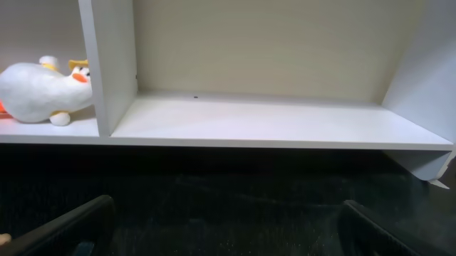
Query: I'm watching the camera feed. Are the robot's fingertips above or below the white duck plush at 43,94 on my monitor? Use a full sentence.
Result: The robot's fingertips appear below the white duck plush at 43,94 in the photo.
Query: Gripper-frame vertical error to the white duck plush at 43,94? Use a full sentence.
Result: For the arm to point straight at the white duck plush at 43,94, its up/down shift in gripper coordinates is 0.023 metres down.
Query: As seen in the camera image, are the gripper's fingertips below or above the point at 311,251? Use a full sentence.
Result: The gripper's fingertips appear above the point at 311,251 in the camera image.
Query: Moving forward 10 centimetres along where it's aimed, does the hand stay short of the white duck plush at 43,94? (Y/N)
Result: Y.
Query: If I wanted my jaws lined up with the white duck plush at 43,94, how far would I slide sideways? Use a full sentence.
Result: In the left-right direction, the white duck plush at 43,94 is displaced from the claw by 0.230 metres to the left.
